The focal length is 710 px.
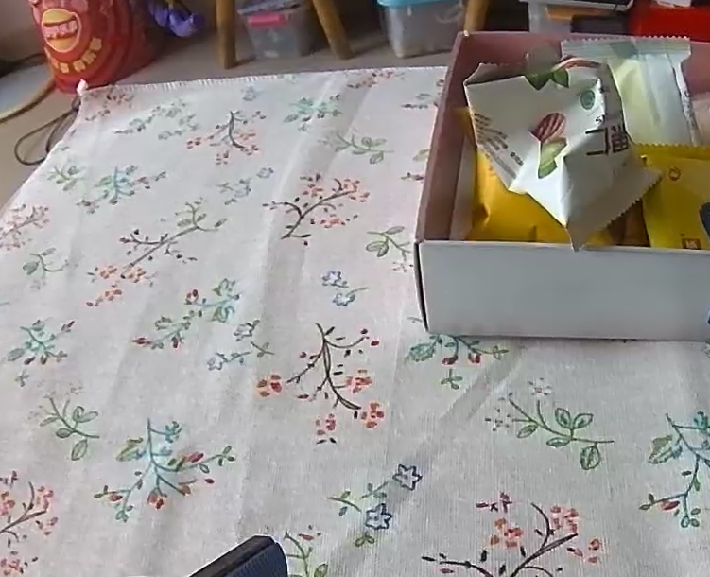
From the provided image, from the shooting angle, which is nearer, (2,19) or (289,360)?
(289,360)

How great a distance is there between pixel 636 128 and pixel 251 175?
0.688 feet

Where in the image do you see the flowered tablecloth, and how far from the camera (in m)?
(227,382), 0.285 m

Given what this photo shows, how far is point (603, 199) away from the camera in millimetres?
241

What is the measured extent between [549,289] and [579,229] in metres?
0.027

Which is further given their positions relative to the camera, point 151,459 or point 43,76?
point 43,76

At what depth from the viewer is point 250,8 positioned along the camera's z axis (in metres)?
1.216

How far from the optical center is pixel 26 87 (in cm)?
144.5

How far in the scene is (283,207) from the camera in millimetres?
366

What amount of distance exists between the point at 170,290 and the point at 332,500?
0.147 meters

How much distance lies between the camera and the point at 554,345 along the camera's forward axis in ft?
0.872

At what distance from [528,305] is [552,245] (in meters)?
0.029

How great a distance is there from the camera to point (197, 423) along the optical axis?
10.71 inches

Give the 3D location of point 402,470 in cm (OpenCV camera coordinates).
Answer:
(1.6, 6.3, 23.9)

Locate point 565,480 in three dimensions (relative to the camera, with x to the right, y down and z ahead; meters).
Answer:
(0.070, 0.065, 0.223)

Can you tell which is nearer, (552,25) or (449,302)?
(449,302)

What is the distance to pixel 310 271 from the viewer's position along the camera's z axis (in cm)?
32.6

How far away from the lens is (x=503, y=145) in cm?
26.1
